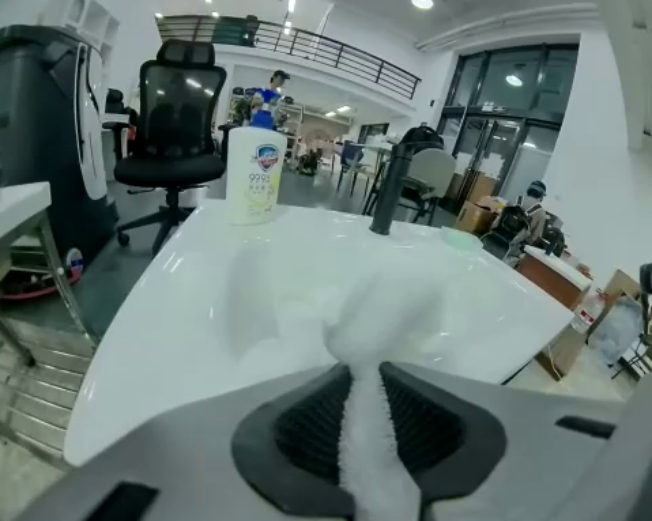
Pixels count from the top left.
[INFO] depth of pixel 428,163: 1058 millimetres.
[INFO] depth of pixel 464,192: 3991 millimetres.
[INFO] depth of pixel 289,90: 4784 millimetres.
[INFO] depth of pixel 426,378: 80 millimetres.
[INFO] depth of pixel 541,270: 779 millimetres.
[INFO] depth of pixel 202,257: 233 millimetres.
